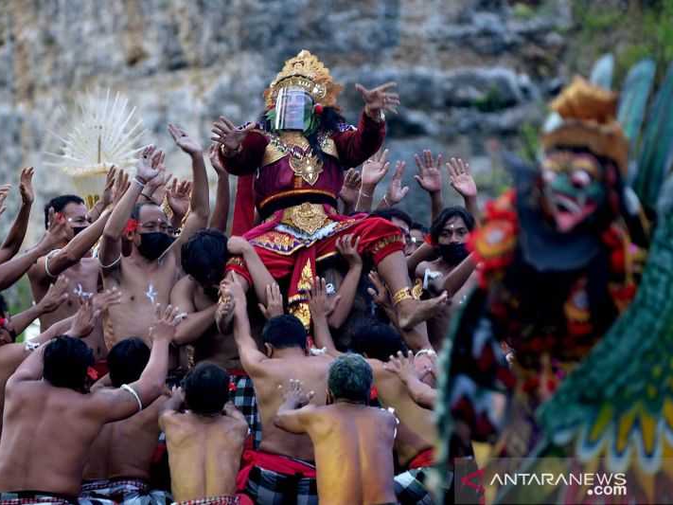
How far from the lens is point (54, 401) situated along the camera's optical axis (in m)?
12.7

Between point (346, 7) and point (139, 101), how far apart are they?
3.46 metres

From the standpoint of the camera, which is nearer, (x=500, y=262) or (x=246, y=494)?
(x=500, y=262)

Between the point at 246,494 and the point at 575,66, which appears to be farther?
the point at 575,66

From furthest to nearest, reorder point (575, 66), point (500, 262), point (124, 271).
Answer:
point (575, 66), point (124, 271), point (500, 262)

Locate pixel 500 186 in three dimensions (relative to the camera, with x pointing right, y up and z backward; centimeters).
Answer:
(208, 84, -3398)

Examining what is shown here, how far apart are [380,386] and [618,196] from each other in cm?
507

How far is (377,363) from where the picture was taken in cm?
1346

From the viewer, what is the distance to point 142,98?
127ft

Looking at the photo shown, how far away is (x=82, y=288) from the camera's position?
15.9m

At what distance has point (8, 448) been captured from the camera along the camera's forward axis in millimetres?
12653

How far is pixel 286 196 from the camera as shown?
1559 cm

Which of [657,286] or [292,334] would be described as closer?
[657,286]

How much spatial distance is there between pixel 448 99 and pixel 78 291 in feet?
71.8

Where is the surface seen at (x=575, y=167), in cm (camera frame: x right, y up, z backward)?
(76, 27, -851)

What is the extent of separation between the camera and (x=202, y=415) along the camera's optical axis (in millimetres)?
12995

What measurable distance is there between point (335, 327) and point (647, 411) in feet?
21.4

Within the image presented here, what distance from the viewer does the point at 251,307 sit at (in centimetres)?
1518

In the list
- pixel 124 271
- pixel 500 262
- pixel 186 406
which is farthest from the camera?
pixel 124 271

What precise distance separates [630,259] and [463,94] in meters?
28.9

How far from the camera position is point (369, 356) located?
46.0ft

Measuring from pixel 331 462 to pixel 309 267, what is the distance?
3.01 m

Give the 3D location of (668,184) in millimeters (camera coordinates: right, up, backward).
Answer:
(1118, 229, -8987)
